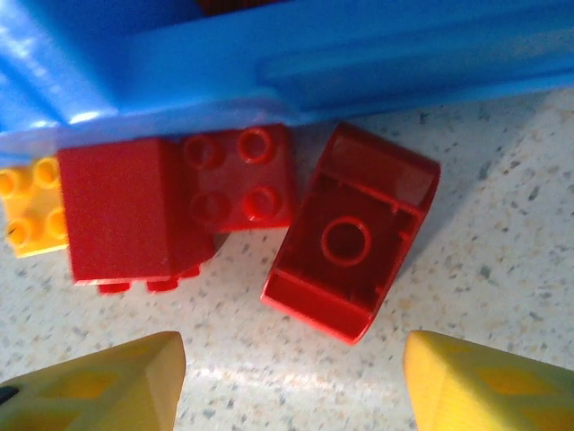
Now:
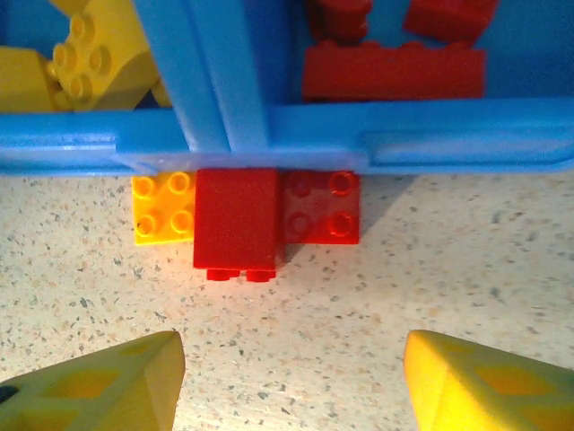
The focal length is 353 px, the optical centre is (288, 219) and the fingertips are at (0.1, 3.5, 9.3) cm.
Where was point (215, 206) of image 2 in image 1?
[86, 199]
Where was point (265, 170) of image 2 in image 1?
[143, 140]
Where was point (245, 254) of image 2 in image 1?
[135, 260]
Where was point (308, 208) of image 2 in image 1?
[221, 184]
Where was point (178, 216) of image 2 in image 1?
[55, 217]
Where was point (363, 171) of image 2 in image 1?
[295, 122]
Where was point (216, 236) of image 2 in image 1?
[94, 240]
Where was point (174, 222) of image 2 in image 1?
[51, 224]
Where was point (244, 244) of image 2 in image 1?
[131, 247]
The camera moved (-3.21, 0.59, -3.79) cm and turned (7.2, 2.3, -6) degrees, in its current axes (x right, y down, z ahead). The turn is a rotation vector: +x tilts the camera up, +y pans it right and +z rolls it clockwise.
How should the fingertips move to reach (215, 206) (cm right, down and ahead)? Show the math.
Match in image 1: (86, 199)
Lens distortion: small
Without the rotation = (86, 199) rotated by (-7.2, -2.3, 6) degrees = (68, 221)
Disparity in x = 68 − 215 = -147 px
Pixels from centre = 68 − 288 = -220 px
Depth = (focal length × move right − pixels from centre × move ahead) / disparity = (353 × (-3.21) − (-220) × (-3.79)) / (-147) = (-1133.13 − 833.8) / (-147) = -1966.93 / (-147) = 13.4 cm
Right of the camera = (x − centre x) × depth / focal length = (215 − 288) × 13.4 / 353 = -2.8 cm
Down from the camera = (y − centre y) × depth / focal length = (206 − 219) × 13.4 / 353 = -0.5 cm
From the fingertips = (right, down, depth) − fingertips = (-2.8, -0.5, 13.4) − (0.1, 3.5, 9.3) = (-2.9, -4.0, 4.1) cm
Between the fingers? no
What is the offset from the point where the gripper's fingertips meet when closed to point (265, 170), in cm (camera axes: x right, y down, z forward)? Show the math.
Match in image 1: (143, 140)
Lens distortion: small
Without the rotation = (143, 140) rotated by (-7.2, -2.3, 6) degrees = (136, 169)
Disparity in x = 136 − 265 = -129 px
Pixels from centre = 136 − 288 = -152 px
Depth = (focal length × move right − pixels from centre × move ahead) / disparity = (353 × (-3.21) − (-152) × (-3.79)) / (-129) = (-1133.13 − 576.08) / (-129) = -1709.21 / (-129) = 13.2 cm
Right of the camera = (x − centre x) × depth / focal length = (265 − 288) × 13.2 / 353 = -0.9 cm
Down from the camera = (y − centre y) × depth / focal length = (170 − 219) × 13.2 / 353 = -1.8 cm
From the fingertips = (right, down, depth) − fingertips = (-0.9, -1.8, 13.2) − (0.1, 3.5, 9.3) = (-1.0, -5.3, 3.9) cm
Between the fingers? no
